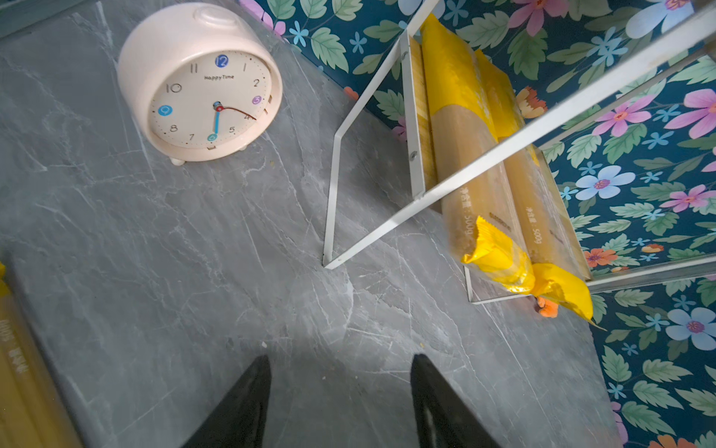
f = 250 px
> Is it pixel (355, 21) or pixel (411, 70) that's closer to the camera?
Pixel (411, 70).
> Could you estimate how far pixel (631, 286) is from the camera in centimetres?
Roughly 67.2 cm.
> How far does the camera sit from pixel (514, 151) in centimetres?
Roughly 13.3 cm.
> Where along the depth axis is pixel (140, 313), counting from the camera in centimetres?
Roughly 19.6 cm.
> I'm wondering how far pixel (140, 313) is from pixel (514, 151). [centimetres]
Roughly 27.7 cm.
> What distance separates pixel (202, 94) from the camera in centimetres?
Roughly 20.6 cm.
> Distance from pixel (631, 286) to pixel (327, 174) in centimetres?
Roughly 88.7 cm.
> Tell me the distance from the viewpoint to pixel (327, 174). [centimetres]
Roughly 35.6 cm.
